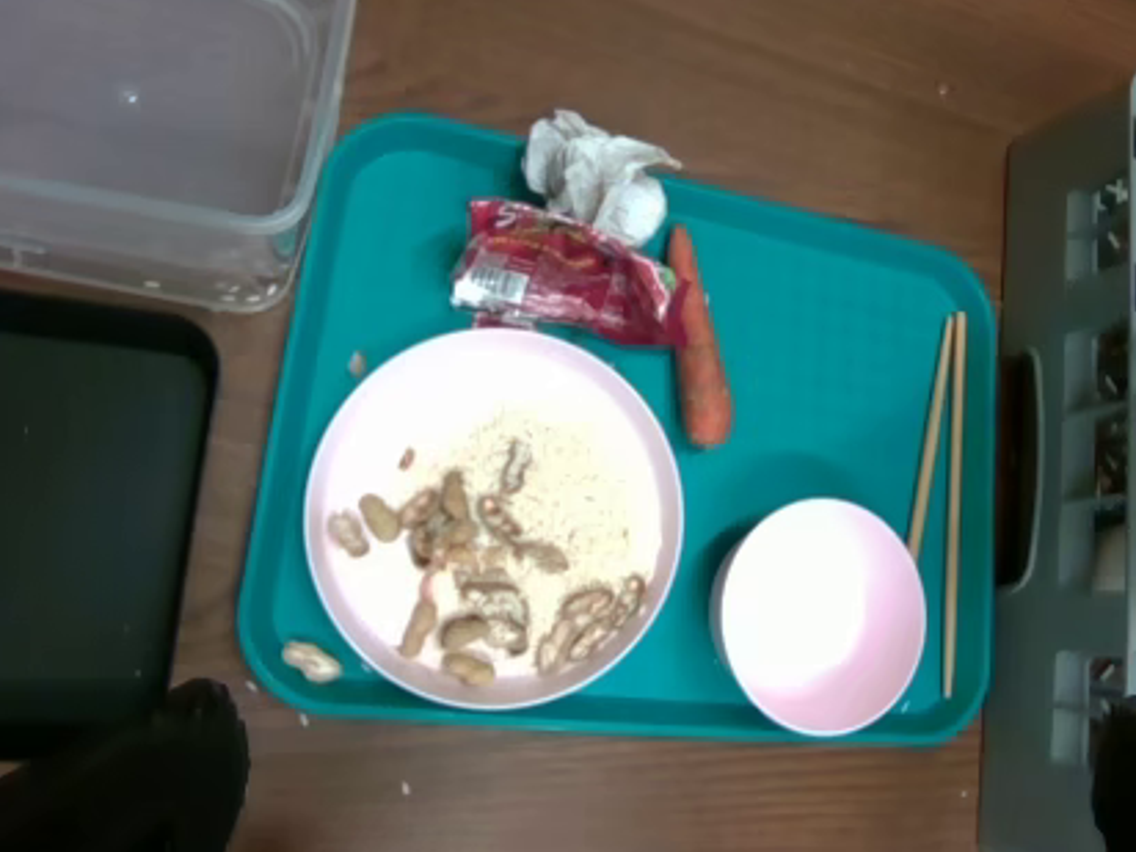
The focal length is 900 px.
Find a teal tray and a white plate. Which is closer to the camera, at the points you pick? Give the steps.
Teal tray: pixel (831, 290), depth ≈ 55.6 cm
White plate: pixel (414, 406), depth ≈ 44.4 cm
Comparison: 44.4 < 55.6
Closer to the camera: white plate
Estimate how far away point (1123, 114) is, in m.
0.539
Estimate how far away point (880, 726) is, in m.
0.514
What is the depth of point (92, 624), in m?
0.391
